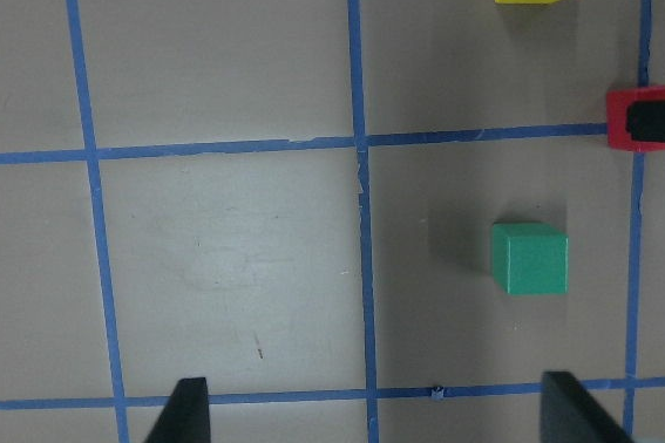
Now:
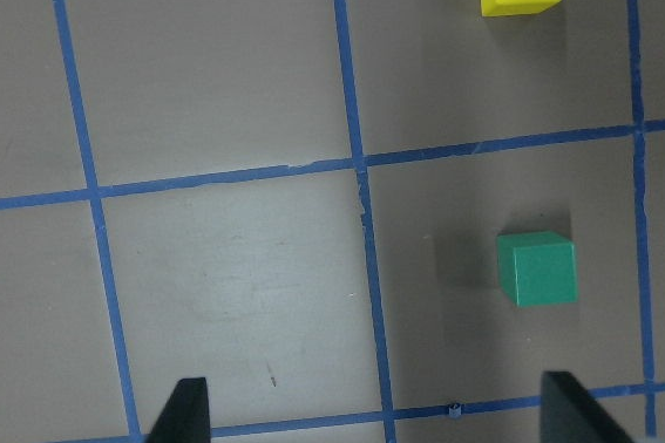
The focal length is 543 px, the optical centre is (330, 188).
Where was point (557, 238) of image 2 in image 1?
[552, 230]
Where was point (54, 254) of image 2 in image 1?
[48, 213]
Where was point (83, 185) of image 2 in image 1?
[81, 146]
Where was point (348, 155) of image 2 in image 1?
[350, 133]
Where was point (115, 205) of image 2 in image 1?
[112, 168]
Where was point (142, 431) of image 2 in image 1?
[126, 394]
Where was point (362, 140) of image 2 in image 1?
[366, 119]
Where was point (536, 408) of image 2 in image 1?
[517, 396]
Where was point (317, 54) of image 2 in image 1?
[326, 29]
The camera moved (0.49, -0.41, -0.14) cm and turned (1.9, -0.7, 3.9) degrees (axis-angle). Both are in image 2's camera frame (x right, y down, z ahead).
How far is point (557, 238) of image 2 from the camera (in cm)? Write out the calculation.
Same point in image 1: (552, 230)
Lens distortion: small
With the camera's turn undone = (552, 230) rotated by (-1.9, 0.7, -3.9) degrees = (563, 233)
Shift in x = 563 − 557 = 6 px, too small to triangulate
Depth by eye ≈ 45.4 cm
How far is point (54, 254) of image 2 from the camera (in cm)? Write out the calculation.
Same point in image 1: (48, 213)
Lens distortion: small
With the camera's turn undone = (48, 213) rotated by (-1.9, 0.7, -3.9) degrees = (59, 250)
Shift in x = 59 − 54 = 5 px, too small to triangulate
Depth by eye ≈ 49.8 cm
